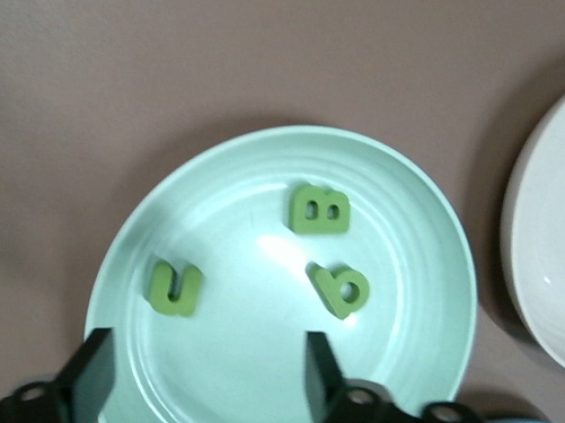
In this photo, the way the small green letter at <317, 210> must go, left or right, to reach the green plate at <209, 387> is left.
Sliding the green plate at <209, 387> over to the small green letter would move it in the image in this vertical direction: up.
